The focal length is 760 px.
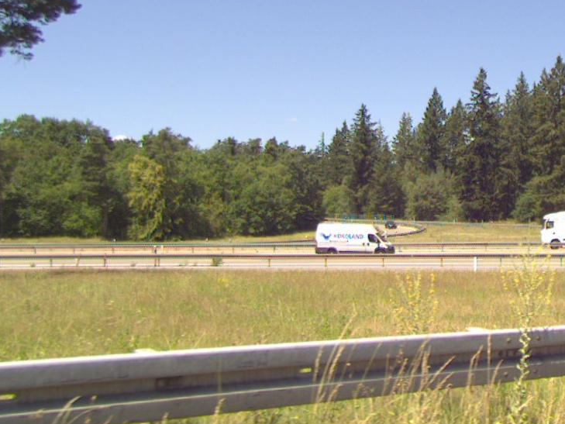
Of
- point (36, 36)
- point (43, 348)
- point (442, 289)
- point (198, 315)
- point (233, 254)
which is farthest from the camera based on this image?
point (233, 254)

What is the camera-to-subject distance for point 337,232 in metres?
62.6

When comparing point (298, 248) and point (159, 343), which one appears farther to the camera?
point (298, 248)

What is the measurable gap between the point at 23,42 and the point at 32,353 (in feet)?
87.9

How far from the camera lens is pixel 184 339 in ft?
29.1

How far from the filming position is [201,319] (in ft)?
32.6

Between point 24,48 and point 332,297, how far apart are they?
22.9 metres

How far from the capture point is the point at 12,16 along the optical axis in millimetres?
33115

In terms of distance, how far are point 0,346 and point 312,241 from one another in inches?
2178

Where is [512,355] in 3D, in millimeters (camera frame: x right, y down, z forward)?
(1353, 817, 4321)

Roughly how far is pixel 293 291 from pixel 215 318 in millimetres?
4852

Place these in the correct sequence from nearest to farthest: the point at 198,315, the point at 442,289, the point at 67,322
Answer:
the point at 67,322
the point at 198,315
the point at 442,289

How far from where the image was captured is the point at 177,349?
8.32 metres

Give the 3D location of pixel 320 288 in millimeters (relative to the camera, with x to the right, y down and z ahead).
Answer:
(765, 1396, 14507)

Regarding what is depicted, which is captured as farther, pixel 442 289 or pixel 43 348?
pixel 442 289

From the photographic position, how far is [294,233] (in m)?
63.6

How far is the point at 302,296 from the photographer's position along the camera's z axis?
1415 centimetres

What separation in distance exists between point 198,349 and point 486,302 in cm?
717

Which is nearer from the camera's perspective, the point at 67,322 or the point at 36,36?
the point at 67,322

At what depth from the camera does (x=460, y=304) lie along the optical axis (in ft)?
45.5

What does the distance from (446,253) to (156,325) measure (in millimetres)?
51242

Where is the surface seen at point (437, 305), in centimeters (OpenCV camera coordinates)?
(279, 161, 1342)

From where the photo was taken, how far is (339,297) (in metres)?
14.4
